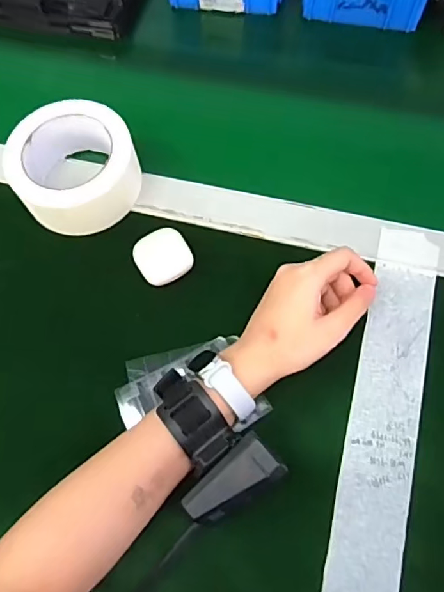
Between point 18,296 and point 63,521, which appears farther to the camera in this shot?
point 18,296

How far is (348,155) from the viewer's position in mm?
816

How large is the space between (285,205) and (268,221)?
28 millimetres

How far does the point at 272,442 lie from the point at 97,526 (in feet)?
0.465

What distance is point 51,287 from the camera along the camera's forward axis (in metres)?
0.459

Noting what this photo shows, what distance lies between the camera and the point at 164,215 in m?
0.463

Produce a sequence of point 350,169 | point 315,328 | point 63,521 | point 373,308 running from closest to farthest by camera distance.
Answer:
point 63,521 → point 315,328 → point 373,308 → point 350,169

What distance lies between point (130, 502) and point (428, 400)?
23.9cm

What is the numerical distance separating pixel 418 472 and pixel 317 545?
0.093 m

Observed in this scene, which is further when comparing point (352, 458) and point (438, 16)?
point (438, 16)

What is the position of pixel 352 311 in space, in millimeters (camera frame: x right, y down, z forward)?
(98, 12, 379)

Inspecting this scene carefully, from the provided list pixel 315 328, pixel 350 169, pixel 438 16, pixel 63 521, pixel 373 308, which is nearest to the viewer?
pixel 63 521

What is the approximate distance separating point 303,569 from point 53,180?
1.316ft

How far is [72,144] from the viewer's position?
48.6 centimetres

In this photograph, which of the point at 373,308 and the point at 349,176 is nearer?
the point at 373,308

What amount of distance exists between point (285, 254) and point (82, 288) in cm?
19.3

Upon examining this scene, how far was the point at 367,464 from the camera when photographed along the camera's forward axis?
0.384 meters

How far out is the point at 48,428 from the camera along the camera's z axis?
0.446m

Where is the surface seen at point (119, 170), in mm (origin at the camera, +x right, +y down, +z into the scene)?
(-90, -110, 432)

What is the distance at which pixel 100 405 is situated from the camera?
0.464 metres

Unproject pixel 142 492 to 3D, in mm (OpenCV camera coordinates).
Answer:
(-54, 132, 339)

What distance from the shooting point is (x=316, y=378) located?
406 mm

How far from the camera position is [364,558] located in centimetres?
36.0
